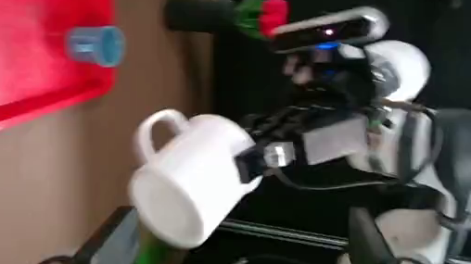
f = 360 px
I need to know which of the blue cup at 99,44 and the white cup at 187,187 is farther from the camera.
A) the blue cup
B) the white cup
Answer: A) the blue cup
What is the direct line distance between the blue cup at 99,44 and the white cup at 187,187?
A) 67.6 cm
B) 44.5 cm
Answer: B) 44.5 cm
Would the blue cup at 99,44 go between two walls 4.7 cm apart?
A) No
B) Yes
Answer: A) No
